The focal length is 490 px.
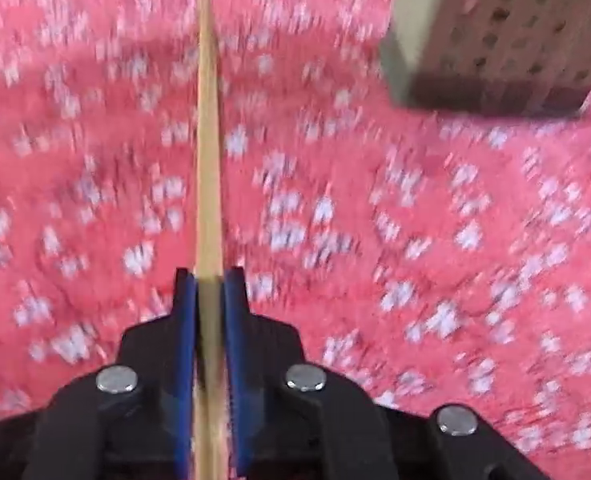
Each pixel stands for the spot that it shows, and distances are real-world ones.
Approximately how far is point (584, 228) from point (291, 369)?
0.187 meters

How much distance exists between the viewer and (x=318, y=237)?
7.38 inches

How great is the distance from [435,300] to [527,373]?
4.7 cm

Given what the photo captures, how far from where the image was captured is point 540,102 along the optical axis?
0.243 meters

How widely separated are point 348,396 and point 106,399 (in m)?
0.040

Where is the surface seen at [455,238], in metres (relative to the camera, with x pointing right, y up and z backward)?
(0.066, -0.001, -0.195)

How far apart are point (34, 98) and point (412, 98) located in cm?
18.9

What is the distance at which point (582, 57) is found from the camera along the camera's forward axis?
0.220m

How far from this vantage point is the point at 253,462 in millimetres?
72

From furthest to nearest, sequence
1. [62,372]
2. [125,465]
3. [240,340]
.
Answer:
[62,372] > [240,340] > [125,465]

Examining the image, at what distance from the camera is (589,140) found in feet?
0.805

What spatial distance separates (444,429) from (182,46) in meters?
0.231

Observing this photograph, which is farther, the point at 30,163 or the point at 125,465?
the point at 30,163

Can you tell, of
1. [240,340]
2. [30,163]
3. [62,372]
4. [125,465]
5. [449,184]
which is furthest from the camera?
[449,184]

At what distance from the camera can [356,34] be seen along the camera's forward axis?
0.875 feet

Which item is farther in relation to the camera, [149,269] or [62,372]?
[149,269]

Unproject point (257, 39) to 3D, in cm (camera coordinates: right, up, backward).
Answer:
(-1.9, 10.8, -25.1)

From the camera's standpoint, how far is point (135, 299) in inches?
6.39

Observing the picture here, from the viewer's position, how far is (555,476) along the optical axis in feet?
0.474

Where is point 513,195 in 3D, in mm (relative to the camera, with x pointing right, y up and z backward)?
(102, 17, -212)

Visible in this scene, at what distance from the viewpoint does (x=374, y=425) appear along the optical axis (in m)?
0.074

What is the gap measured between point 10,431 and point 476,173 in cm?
20.7

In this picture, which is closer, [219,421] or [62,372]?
[219,421]
